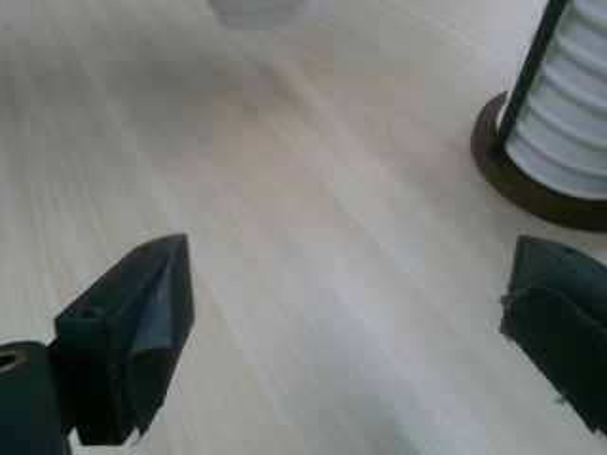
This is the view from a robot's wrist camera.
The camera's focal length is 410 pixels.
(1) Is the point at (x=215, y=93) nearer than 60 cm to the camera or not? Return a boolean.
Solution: True
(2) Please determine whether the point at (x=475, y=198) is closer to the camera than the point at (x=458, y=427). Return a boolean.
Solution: False
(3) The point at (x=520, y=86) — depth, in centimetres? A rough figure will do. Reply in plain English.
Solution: Close to 19 cm.
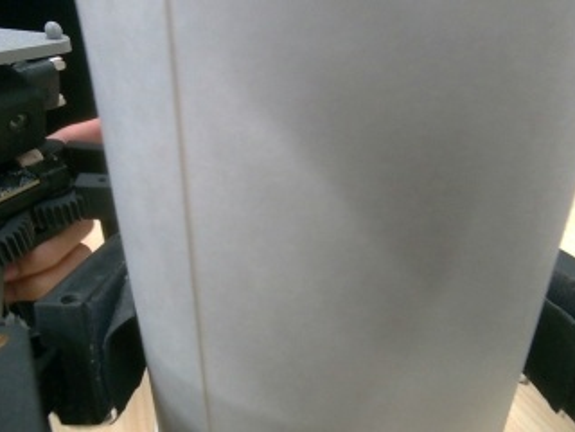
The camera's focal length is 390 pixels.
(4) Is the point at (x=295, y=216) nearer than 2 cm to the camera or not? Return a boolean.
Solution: False
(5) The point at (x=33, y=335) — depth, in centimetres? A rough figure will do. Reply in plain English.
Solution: Close to 7 cm.
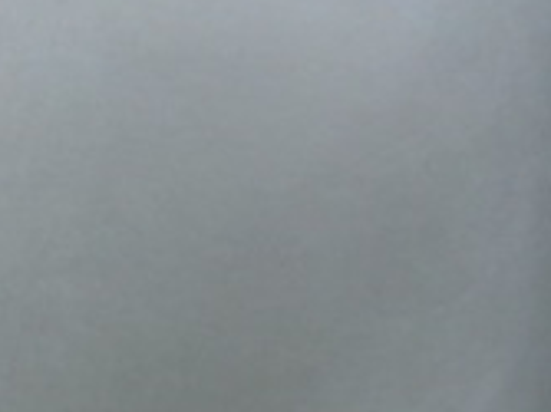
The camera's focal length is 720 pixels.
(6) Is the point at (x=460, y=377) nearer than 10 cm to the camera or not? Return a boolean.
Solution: True
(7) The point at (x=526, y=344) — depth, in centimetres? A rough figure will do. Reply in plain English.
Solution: Close to 7 cm.
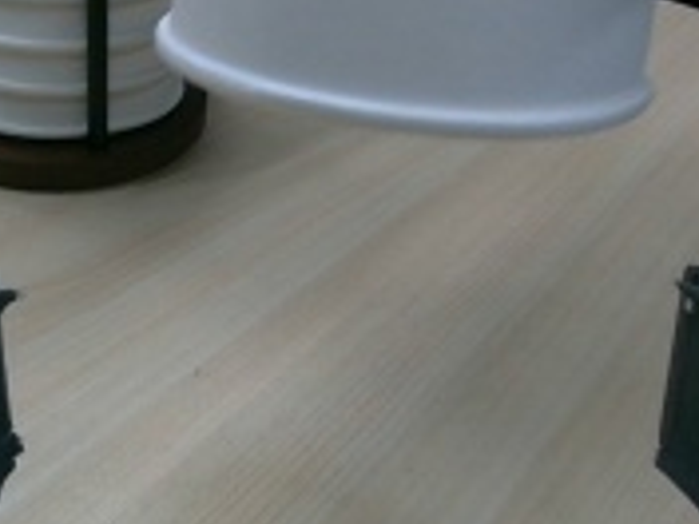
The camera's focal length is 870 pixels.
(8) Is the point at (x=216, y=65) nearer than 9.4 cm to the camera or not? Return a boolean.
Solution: False
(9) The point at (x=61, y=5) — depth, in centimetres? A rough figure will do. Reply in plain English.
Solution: Close to 25 cm.
